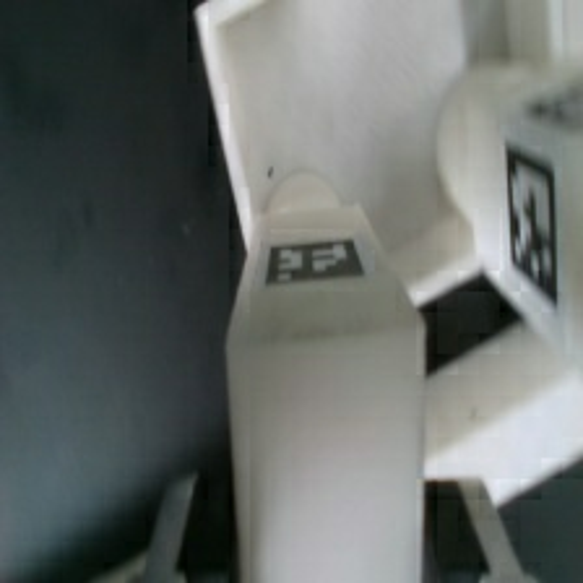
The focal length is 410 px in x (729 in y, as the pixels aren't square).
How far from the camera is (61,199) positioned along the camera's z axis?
150mm

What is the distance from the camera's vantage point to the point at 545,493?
0.186 metres

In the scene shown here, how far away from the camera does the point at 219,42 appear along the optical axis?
143 millimetres

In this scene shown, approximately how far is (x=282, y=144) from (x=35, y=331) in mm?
102

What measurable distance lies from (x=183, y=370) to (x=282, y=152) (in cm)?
6.3

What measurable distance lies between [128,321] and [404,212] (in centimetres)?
10.9

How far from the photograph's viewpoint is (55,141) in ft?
0.479

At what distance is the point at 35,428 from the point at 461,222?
17.3 centimetres

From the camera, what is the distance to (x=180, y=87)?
0.146 meters

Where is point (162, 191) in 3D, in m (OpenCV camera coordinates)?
(-0.049, -0.020, 0.151)

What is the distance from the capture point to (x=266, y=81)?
0.146 m

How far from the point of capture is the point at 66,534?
173 millimetres

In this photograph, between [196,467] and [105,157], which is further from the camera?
[196,467]

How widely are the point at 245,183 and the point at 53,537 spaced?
0.386 feet

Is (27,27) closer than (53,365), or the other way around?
(27,27)

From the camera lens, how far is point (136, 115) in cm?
14.6

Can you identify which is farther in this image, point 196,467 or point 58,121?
point 196,467

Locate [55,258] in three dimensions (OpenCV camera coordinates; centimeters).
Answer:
(-8.9, -0.6, 15.3)

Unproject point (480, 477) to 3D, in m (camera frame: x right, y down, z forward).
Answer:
(0.065, 0.038, 0.146)

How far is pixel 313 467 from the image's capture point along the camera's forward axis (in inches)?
2.62

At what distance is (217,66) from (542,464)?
0.140m
